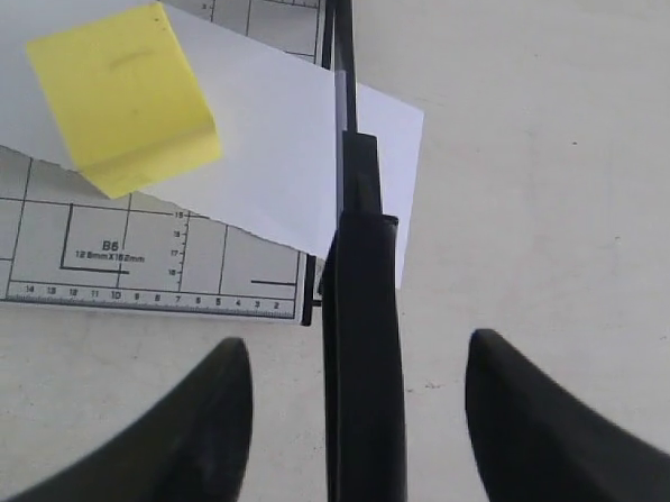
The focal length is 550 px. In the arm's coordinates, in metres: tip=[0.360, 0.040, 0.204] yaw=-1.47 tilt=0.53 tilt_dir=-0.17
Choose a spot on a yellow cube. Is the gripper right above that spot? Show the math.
Yellow cube: at (118, 82)
Where the gripper would land: (293, 335)
Error right in the picture ≈ -0.086 m
Error up in the picture ≈ 0.110 m
Picture right, in the arm's axes = (cos(yaw), sin(yaw)) = (cos(-1.47), sin(-1.47)) = (0.101, -0.995)
Picture up, in the arm's axes = (-sin(yaw), cos(yaw)) = (0.995, 0.101)
Move = error right × picture right + error up × picture up = -0.086 × (0.101, -0.995) + 0.110 × (0.995, 0.101) = (0.101, 0.097) m
Goal = tip + move = (0.360, 0.040) + (0.101, 0.097) = (0.461, 0.137) m
Length of the move = √(0.101² + 0.097²) = 0.140 m
Lined up (within 0.02 m)? 0.140 ≥ 0.02, so no
